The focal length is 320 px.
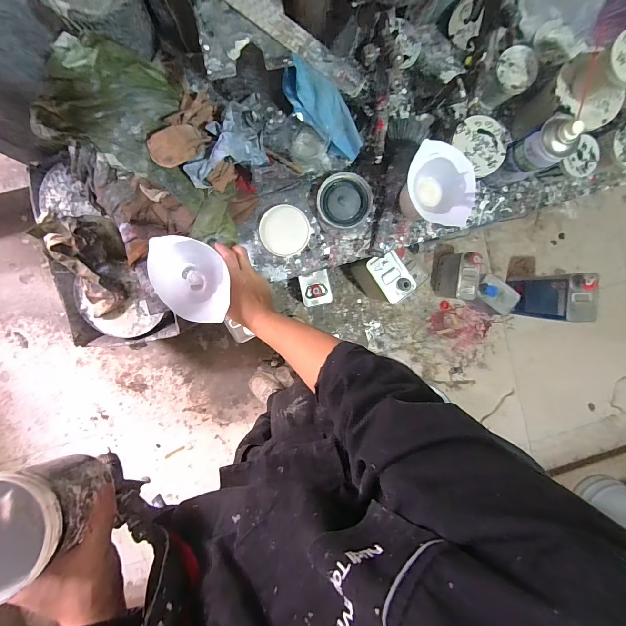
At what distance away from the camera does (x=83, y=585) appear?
0.963ft

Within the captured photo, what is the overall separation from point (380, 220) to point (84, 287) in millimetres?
849

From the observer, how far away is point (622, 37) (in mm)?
419

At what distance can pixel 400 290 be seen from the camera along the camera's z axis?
100.1cm

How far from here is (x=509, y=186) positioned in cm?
61.1

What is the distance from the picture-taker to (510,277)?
1.310 meters

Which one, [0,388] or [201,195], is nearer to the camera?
[201,195]

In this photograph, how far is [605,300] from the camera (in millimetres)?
1287

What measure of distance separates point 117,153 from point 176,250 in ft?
0.689

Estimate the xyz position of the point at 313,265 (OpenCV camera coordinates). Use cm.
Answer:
(0.0, -9.2, 61.7)

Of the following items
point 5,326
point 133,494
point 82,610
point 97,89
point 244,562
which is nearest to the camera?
point 244,562

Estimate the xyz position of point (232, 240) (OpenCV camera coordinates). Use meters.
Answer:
(-0.149, -0.134, 0.586)

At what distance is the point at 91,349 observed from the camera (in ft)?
4.104

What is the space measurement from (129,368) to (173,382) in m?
0.179

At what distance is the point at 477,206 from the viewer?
0.616 metres

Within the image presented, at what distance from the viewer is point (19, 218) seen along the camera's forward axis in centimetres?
113.7

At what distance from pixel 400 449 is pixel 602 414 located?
1.547 metres

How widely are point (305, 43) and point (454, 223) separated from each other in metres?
0.316

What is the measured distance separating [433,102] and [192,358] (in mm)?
1149

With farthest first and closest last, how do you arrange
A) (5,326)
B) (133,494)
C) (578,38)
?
(5,326) → (578,38) → (133,494)

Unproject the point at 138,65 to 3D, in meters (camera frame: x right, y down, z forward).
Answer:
(-0.270, -0.383, 0.493)

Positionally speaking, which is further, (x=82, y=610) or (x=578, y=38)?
(x=578, y=38)

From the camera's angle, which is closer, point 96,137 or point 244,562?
point 244,562
